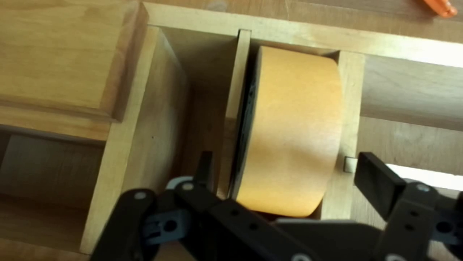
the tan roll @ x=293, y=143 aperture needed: 2 inches
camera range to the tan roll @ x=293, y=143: 6 inches
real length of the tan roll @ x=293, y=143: 4 inches
